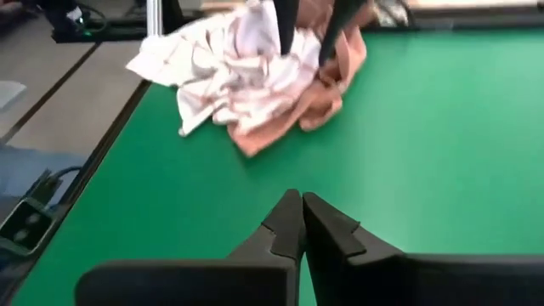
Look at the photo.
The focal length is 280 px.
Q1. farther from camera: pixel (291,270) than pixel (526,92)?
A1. Nope

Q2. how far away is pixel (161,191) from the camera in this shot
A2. Approximately 317 mm.

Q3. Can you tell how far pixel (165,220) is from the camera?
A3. Close to 292 mm.

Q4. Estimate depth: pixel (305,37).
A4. It's 369 mm away.

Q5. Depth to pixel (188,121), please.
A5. It's 387 mm away.

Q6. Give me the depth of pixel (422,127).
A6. Somewhere near 348 mm.

